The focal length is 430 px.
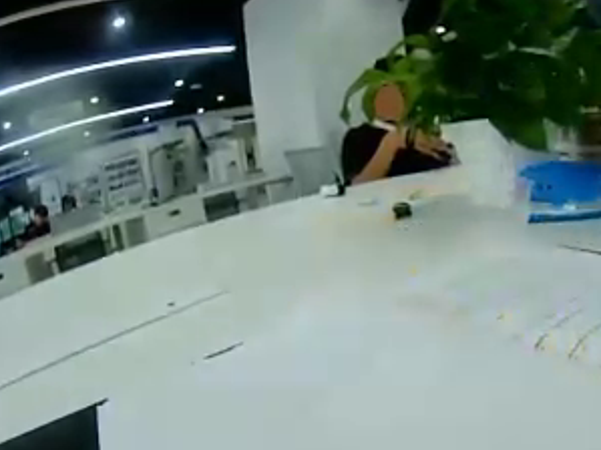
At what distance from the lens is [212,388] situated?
8.42 inches

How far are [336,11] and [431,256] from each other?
3.389 metres

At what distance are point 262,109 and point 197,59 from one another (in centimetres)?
191.8

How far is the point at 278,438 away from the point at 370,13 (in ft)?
12.558

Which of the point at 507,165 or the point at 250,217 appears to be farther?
the point at 250,217

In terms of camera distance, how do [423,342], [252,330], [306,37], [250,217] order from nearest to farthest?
1. [423,342]
2. [252,330]
3. [250,217]
4. [306,37]

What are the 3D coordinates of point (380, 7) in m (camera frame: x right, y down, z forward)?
(0.593, -1.988, 3.463)

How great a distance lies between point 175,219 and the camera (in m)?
2.587

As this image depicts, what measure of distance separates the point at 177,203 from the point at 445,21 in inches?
91.64

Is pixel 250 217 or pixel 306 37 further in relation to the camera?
pixel 306 37

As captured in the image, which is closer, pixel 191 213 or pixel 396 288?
pixel 396 288

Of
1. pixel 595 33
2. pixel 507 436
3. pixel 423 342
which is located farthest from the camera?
pixel 595 33

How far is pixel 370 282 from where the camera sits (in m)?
0.335

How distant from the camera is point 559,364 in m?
0.155

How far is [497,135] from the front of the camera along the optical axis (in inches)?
19.55

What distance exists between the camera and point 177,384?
0.745 feet

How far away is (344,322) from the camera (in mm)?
263

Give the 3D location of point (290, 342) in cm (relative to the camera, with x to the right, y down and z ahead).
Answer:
(-0.7, 7.0, 25.1)

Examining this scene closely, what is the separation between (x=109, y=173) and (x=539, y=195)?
226.95 inches

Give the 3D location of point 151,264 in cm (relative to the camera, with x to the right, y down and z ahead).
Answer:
(-24.1, 5.3, 65.5)

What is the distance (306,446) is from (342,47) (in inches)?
137.01

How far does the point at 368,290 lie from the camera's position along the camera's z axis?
0.314m

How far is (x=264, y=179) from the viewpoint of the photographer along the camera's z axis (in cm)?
324.2
